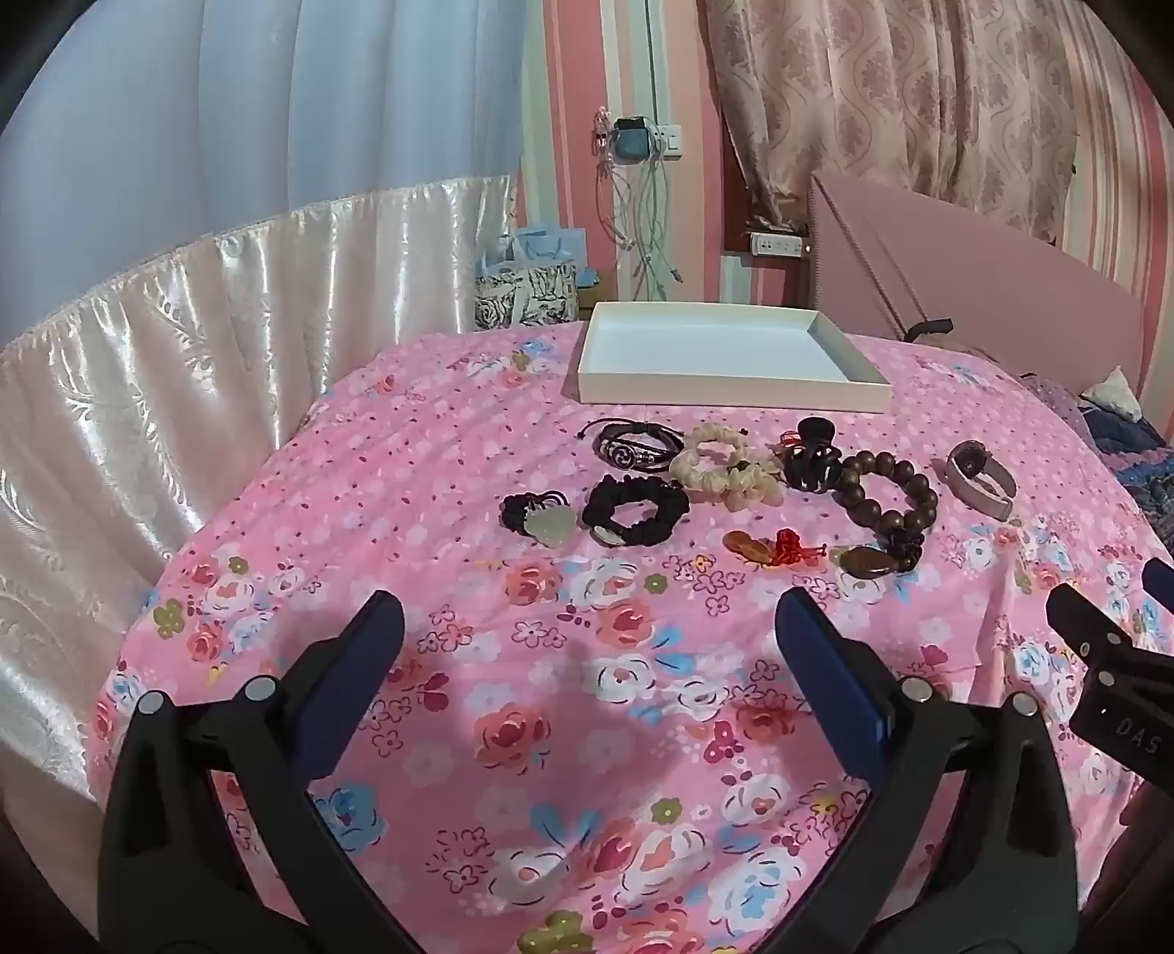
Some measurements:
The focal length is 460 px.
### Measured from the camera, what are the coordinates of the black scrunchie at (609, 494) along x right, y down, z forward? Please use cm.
(1.6, 1.8, 31.4)

